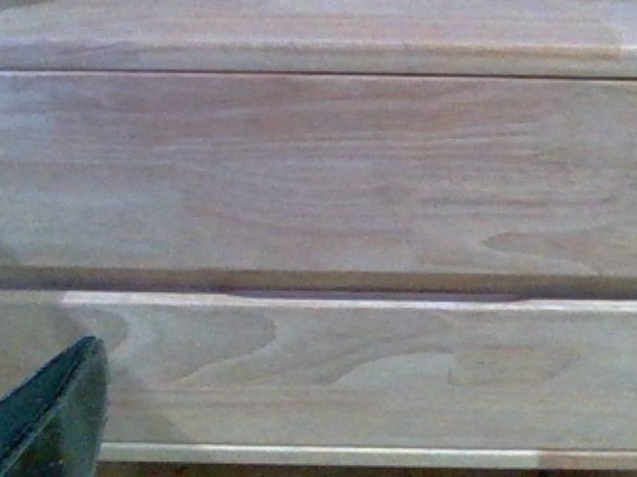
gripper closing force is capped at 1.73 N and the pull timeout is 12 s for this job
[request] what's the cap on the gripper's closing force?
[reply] the closing force is capped at 1.73 N.
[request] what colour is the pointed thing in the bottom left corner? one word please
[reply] green
[request] Please report the distance between the lens and pixel (320,347).
[reply] ~50.4 cm
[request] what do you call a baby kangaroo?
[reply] a baby kangaroo is called a joey.
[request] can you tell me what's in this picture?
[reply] it's a close view of pale wooden panels that look like drawer fronts, with a dark green pointed thing poking in at the lower left.
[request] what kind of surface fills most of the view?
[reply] pale wood with visible grain
